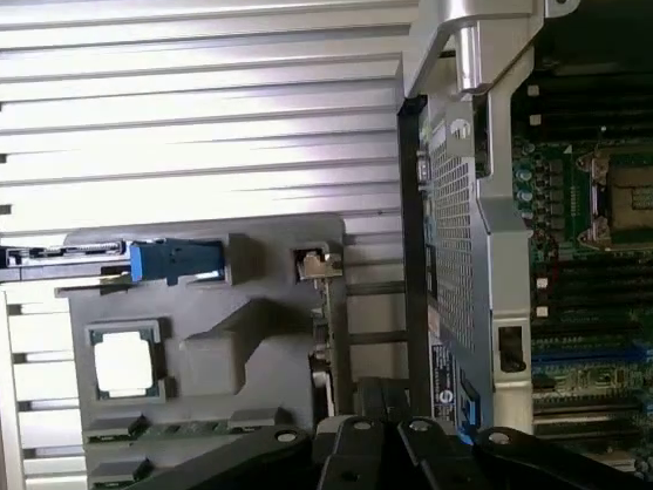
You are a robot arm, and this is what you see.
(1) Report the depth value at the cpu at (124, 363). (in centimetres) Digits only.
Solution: 34.4
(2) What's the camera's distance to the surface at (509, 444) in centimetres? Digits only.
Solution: 10.0
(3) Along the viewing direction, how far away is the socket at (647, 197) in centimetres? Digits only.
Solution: 33.3
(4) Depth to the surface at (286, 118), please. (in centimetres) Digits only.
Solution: 35.8
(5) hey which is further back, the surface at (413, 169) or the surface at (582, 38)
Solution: surface at (413, 169)
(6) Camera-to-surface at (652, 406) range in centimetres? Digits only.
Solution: 33.9
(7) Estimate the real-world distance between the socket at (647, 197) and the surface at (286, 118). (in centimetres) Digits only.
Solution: 27.7
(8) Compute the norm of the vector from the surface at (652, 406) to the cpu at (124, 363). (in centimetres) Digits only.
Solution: 40.3
